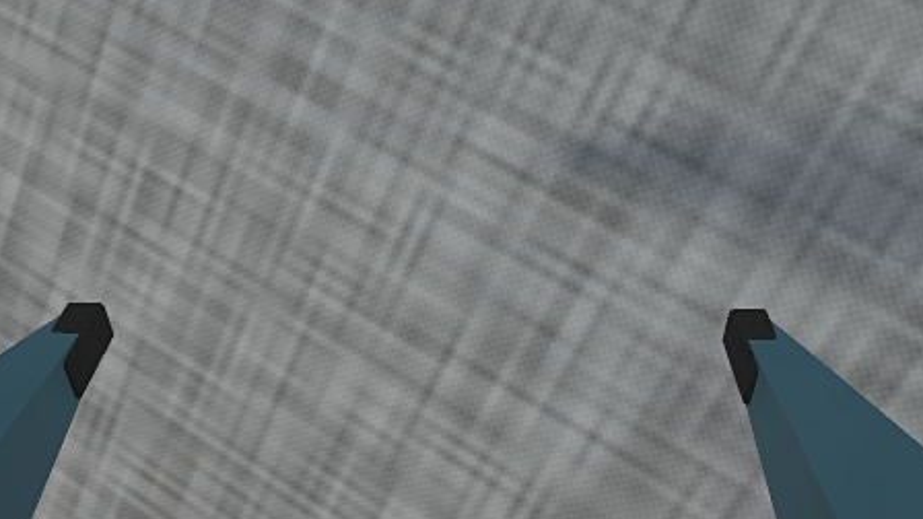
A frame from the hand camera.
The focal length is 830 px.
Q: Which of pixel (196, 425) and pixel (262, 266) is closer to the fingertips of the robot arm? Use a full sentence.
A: Of pixel (196, 425) and pixel (262, 266), the manipulator's fingertips sit nearer to pixel (262, 266).
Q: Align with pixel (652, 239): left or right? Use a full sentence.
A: Horizontally, pixel (652, 239) is offset from the gripper to the right.
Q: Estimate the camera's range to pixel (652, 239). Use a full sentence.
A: From where the picture was taken, pixel (652, 239) is about 18.8 centimetres away.
